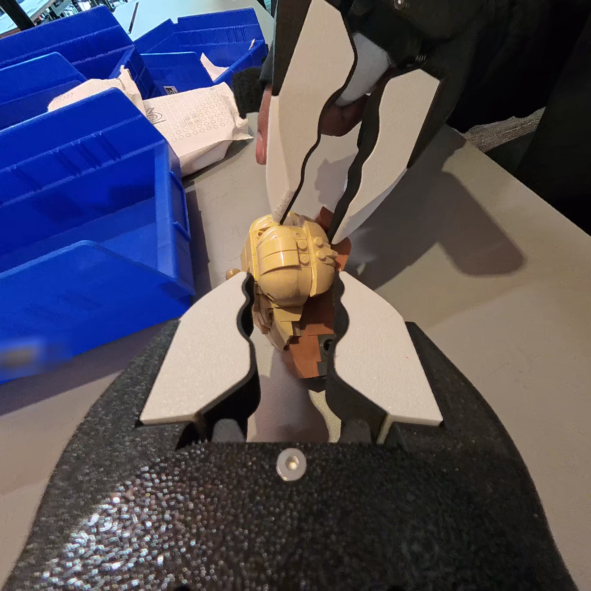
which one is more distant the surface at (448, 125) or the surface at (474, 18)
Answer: the surface at (448, 125)
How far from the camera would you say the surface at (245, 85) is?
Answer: 0.155 m
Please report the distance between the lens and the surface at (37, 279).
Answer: 0.130 m
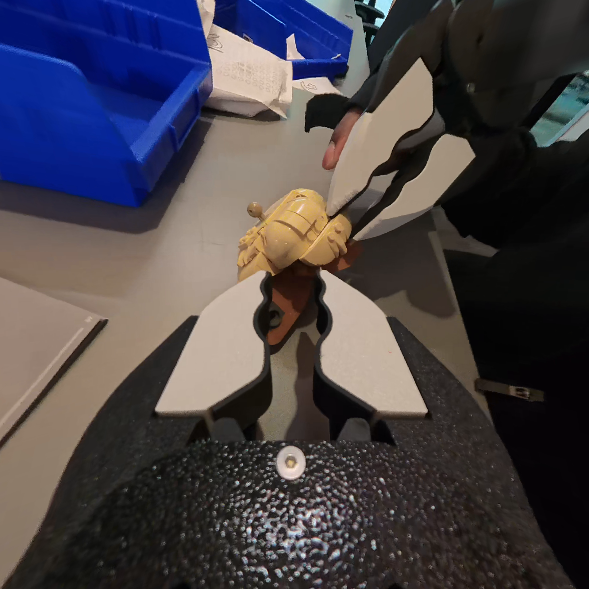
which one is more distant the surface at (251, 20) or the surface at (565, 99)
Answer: the surface at (565, 99)
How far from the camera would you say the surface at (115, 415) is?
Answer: 0.061 m
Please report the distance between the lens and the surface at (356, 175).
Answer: 0.139 m
